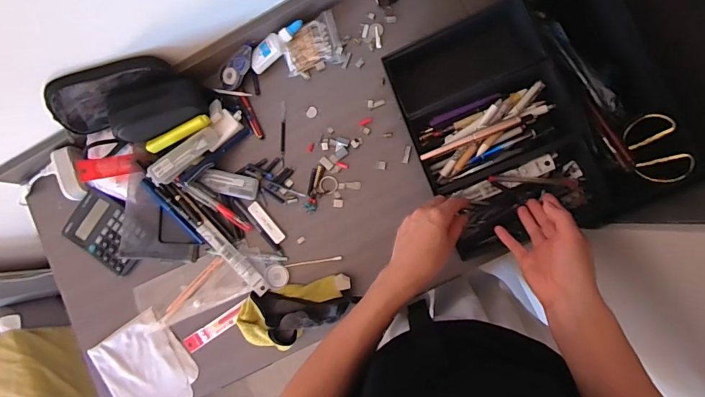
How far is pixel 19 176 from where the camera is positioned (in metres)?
0.732

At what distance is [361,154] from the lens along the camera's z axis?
25.84 inches

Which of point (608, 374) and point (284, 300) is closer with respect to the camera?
point (608, 374)

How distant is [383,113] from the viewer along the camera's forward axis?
65.4 cm

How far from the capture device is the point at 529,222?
1.709 ft

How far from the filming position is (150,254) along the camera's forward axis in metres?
0.685

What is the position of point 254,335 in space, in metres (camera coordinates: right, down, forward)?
(-0.149, 0.209, 0.617)

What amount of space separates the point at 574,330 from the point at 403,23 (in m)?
0.511

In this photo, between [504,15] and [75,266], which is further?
[75,266]

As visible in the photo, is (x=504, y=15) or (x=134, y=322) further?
(x=134, y=322)

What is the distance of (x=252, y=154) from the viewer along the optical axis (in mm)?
679

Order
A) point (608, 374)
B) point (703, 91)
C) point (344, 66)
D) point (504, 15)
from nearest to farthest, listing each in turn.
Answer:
point (608, 374) → point (703, 91) → point (504, 15) → point (344, 66)

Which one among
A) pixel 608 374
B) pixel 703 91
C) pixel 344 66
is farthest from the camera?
pixel 344 66

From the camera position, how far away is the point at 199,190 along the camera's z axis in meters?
0.672

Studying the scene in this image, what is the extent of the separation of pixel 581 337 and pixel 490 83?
0.336 m

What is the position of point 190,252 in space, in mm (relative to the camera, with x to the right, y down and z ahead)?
(-275, 92, 688)

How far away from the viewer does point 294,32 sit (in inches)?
25.64

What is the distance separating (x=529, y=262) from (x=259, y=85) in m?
0.498

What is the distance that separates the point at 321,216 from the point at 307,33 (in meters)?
0.298

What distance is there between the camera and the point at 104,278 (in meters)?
0.698

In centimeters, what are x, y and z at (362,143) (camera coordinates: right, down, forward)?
(1.6, -8.9, 65.5)

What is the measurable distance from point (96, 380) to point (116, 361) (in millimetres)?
55

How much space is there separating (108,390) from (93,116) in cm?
46.3
